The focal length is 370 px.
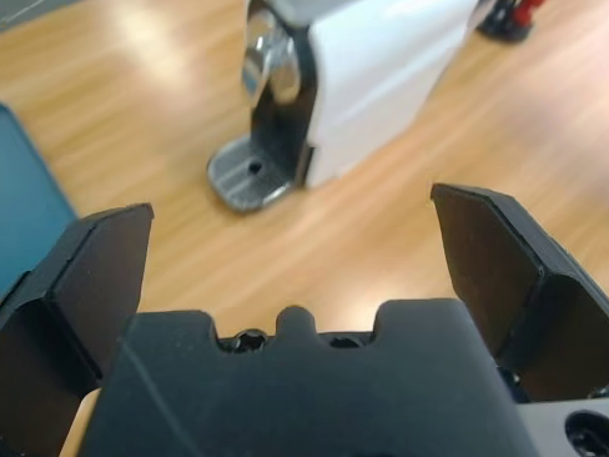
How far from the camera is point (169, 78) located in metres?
0.48

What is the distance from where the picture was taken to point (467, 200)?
103 mm

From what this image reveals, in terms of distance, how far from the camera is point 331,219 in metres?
0.44

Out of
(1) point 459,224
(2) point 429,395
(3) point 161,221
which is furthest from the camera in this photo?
(3) point 161,221

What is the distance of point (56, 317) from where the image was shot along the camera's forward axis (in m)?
0.07

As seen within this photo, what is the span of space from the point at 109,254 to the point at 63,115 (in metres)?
0.45

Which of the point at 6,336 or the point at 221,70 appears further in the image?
the point at 221,70

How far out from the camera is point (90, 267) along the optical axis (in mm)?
85

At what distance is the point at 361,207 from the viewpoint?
1.482 ft

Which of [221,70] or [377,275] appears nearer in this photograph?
[377,275]

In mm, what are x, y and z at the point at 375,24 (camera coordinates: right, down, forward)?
(53, -155, 284)

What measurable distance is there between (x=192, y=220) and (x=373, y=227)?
211 millimetres

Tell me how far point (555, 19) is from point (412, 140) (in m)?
0.39

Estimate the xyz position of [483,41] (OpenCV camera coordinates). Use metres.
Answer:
(0.279, -0.291, 0.587)

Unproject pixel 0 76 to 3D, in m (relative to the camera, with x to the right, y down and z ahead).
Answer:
(-0.378, -0.189, 0.447)

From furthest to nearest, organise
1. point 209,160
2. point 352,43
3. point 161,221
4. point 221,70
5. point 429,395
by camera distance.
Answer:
point 221,70, point 209,160, point 161,221, point 352,43, point 429,395

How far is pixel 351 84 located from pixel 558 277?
260 mm

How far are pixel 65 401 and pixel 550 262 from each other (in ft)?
0.35

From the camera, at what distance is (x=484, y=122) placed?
0.53 meters

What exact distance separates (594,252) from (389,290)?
27.6cm

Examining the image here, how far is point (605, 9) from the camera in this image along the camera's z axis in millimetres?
665

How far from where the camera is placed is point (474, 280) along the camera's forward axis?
0.10m

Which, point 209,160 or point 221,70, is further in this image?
point 221,70
